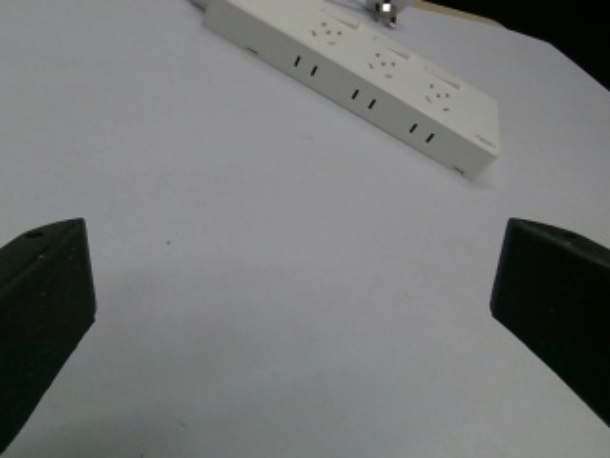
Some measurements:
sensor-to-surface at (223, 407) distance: 0.131 m
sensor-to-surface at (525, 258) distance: 0.090 m
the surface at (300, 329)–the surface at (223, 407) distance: 0.043 m
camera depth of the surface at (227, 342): 0.145 m
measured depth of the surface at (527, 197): 0.307 m
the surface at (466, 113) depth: 0.294 m
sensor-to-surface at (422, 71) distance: 0.309 m
